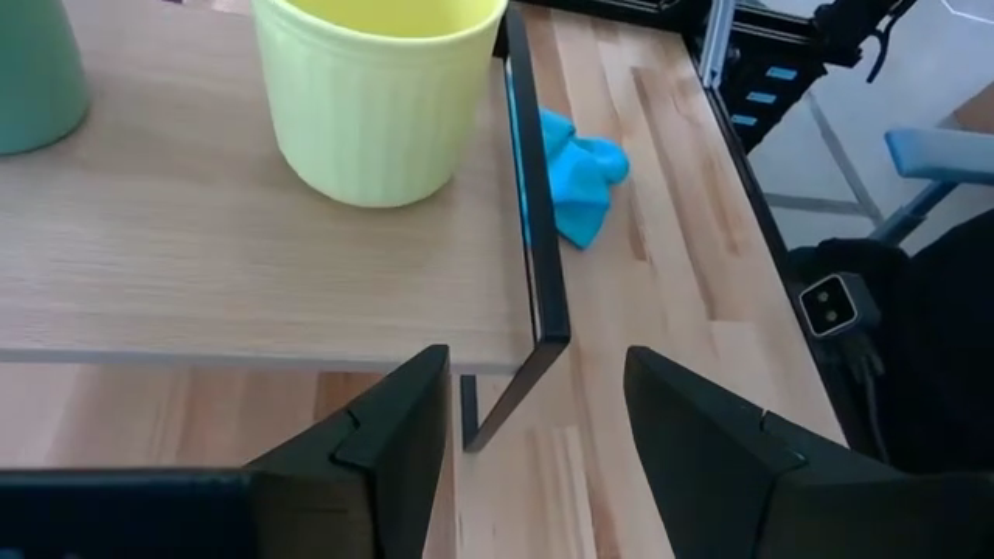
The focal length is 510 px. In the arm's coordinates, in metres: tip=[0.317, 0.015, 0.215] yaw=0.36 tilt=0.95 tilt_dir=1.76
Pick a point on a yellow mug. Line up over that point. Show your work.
Yellow mug: pixel (375, 62)
Where the gripper would land: (476, 467)
Gap right in the picture ≈ -0.050 m
Gap up in the picture ≈ 0.095 m
Picture right, in the arm's axes = (cos(yaw), sin(yaw)) = (cos(0.36), sin(0.36)) = (0.936, 0.352)
Picture up, in the arm's axes = (-sin(yaw), cos(yaw)) = (-0.352, 0.936)
Move = gap right × picture right + gap up × picture up = -0.050 × (0.936, 0.352) + 0.095 × (-0.352, 0.936) = (-0.080, 0.071) m
Target = tip + move = (0.317, 0.015) + (-0.080, 0.071) = (0.237, 0.086) m
Length of the move = √((-0.080)² + 0.071²) = 0.107 m
Lined up before moving (within 0.02 m)? 0.107 ≥ 0.02, so no
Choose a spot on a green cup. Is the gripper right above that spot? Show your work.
Green cup: pixel (42, 83)
Where the gripper would land: (476, 467)
Gap right in the picture ≈ -0.173 m
Gap up in the picture ≈ 0.120 m
Picture right, in the arm's axes = (cos(yaw), sin(yaw)) = (cos(0.36), sin(0.36)) = (0.936, 0.352)
Picture up, in the arm's axes = (-sin(yaw), cos(yaw)) = (-0.352, 0.936)
Move = gap right × picture right + gap up × picture up = -0.173 × (0.936, 0.352) + 0.120 × (-0.352, 0.936) = (-0.204, 0.051) m
Target = tip + move = (0.317, 0.015) + (-0.204, 0.051) = (0.113, 0.066) m
Length of the move = √((-0.204)² + 0.051²) = 0.210 m
Lined up (within 0.02 m)? 0.210 ≥ 0.02, so no
